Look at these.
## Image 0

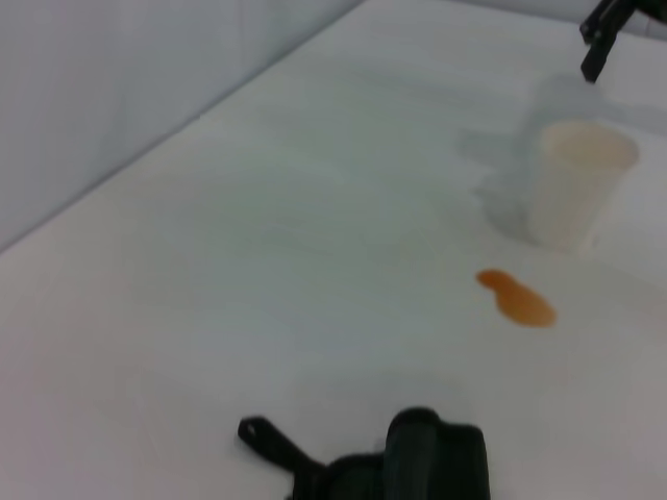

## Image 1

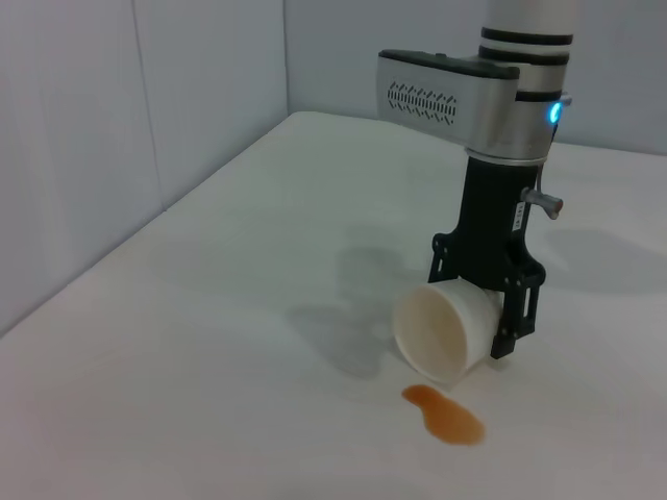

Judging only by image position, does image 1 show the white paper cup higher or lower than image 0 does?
Lower
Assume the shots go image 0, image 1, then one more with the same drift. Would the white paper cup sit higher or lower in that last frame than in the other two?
Lower
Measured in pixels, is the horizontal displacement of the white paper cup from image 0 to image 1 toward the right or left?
Left
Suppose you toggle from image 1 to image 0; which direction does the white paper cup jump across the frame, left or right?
Right
